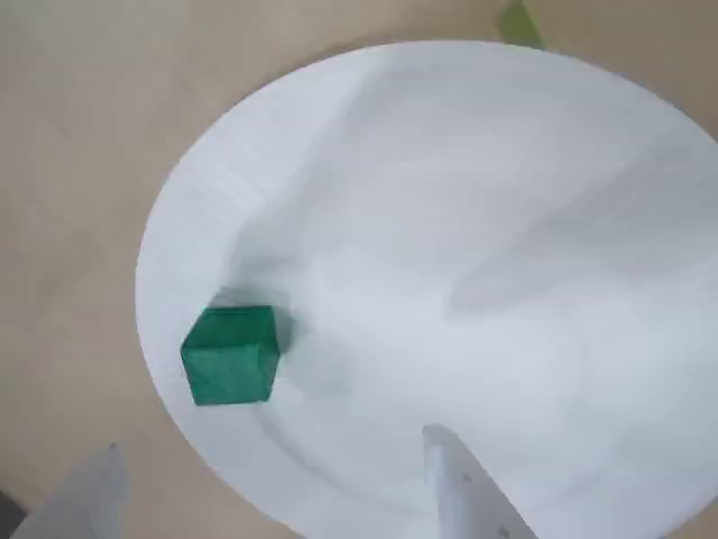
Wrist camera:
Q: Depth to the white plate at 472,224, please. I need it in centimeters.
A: 8.9
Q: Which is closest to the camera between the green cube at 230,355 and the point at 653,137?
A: point at 653,137
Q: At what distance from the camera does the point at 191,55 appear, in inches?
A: 3.4
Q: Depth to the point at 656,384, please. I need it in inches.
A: 3.8
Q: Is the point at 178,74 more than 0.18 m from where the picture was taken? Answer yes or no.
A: No
